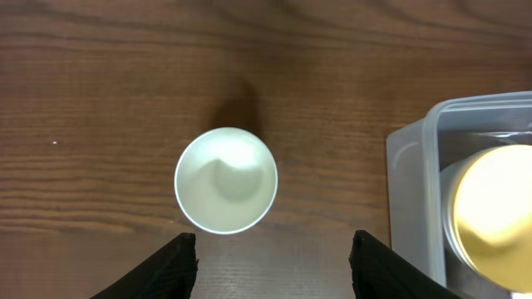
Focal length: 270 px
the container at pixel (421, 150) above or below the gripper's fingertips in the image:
above
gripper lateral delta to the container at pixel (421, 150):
11.6 centimetres right
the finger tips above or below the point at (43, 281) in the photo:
above
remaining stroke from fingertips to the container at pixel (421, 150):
10.9 centimetres
